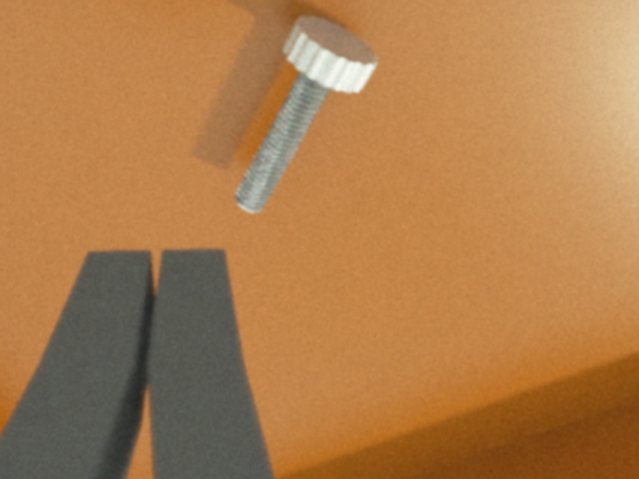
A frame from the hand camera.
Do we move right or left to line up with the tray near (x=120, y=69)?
Left
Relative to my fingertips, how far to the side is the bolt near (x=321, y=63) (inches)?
1 inch to the right
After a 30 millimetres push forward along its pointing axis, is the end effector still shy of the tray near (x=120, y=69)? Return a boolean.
True
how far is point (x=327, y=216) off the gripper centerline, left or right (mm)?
27 millimetres to the right
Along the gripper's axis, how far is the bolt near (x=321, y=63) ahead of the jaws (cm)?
3 centimetres
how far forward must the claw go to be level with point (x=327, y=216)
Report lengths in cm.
5 centimetres
